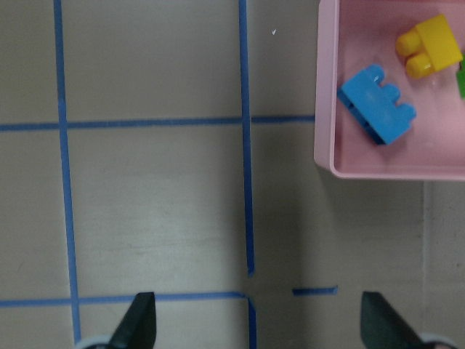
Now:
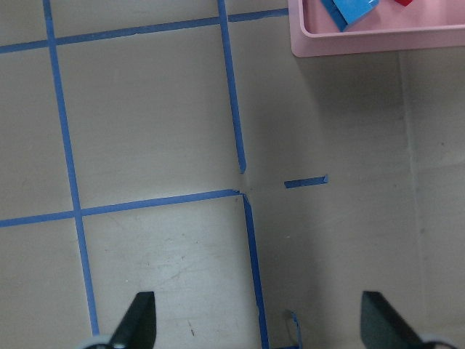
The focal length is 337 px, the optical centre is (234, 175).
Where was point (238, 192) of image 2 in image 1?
[244, 295]
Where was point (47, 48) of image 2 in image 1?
[57, 131]
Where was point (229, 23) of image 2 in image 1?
[251, 123]
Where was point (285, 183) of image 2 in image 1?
[293, 291]
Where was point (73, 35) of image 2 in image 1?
[86, 120]
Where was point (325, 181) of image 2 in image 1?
[335, 292]
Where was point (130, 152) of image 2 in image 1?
[135, 245]
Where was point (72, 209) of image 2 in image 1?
[69, 296]
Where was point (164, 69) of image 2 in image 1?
[179, 164]
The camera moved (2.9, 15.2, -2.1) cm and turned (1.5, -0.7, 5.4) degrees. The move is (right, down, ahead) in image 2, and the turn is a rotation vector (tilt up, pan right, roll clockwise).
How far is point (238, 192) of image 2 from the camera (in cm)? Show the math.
In image 1: (244, 295)
Lens distortion: small
Without the rotation = (244, 295) rotated by (-1.5, 0.7, -5.4) degrees = (260, 303)
Disparity in y = 303 - 192 = 111 px
Pixels from centre = 303 - 175 = 128 px
Depth = (focal length * move down - pixels from centre * move ahead) / disparity = (337 * 15.2 - 128 * (-2.1)) / 111 = (5122.4 - (-268.8)) / 111 = 5391.2 / 111 = 48.6 cm
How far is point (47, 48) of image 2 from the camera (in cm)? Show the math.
In image 1: (57, 131)
Lens distortion: small
Without the rotation = (57, 131) rotated by (-1.5, 0.7, -5.4) degrees = (60, 157)
Disparity in y = 157 - 48 = 109 px
Pixels from centre = 157 - 175 = -18 px
Depth = (focal length * move down - pixels from centre * move ahead) / disparity = (337 * 15.2 - (-18) * (-2.1)) / 109 = (5122.4 - 37.8) / 109 = 5084.6 / 109 = 46.6 cm
